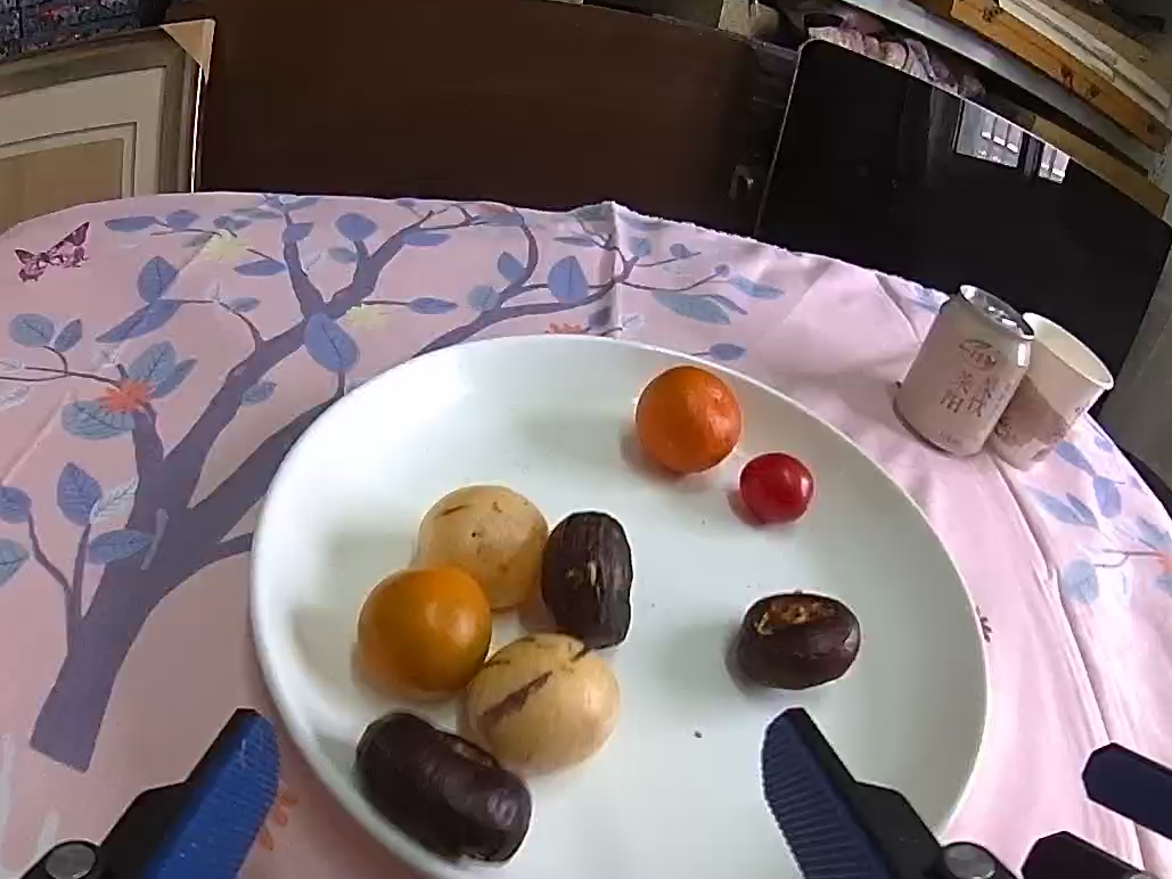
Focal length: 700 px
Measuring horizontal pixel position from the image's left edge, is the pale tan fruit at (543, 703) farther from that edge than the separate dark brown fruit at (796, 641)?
no
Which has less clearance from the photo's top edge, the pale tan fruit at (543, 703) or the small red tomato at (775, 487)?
the small red tomato
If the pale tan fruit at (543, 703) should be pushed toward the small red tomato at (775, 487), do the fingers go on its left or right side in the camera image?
left
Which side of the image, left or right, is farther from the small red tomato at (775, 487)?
left
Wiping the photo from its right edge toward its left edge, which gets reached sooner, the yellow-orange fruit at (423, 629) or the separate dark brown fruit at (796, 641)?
the separate dark brown fruit
